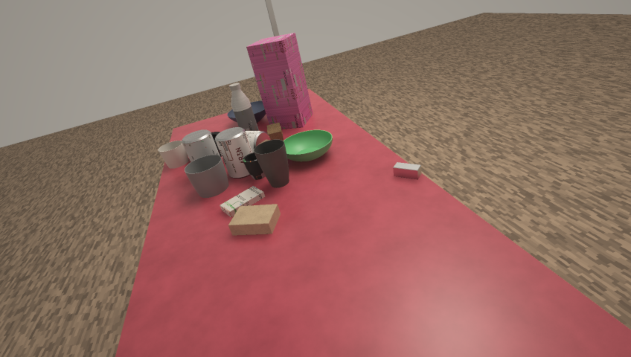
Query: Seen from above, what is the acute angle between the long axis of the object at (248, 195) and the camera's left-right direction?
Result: ~41 deg.
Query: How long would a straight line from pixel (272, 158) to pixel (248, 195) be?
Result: ~10.0 centimetres.
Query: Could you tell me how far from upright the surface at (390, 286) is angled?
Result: ~90 deg.
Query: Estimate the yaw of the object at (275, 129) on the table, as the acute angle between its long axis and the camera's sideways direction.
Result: ~81 deg.
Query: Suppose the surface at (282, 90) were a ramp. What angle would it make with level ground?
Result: ~90 deg.
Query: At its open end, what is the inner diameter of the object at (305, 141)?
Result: ~13.3 centimetres.
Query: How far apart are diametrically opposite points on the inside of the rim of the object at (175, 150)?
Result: ~6.8 centimetres.
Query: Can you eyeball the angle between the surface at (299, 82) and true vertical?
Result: ~0 deg.
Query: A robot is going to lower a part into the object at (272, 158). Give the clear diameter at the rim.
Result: ~6.6 centimetres.
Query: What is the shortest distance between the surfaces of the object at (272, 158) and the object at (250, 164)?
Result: ~1.8 centimetres.
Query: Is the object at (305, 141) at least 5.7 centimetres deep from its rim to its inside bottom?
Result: No.
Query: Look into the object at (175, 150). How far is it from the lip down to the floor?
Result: ~5.5 centimetres.
